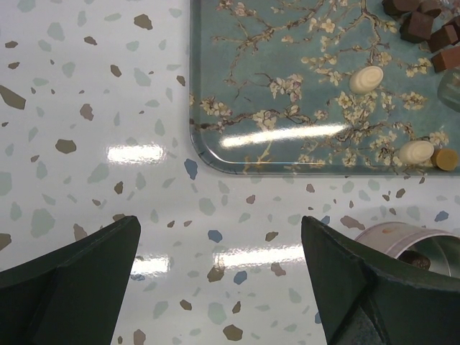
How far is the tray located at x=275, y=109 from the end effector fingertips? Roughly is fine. Close to 7 in.
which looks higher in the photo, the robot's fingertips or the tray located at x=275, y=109 The tray located at x=275, y=109 is higher in the photo.
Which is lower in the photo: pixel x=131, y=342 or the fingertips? In the photo, pixel x=131, y=342 appears lower than the fingertips.
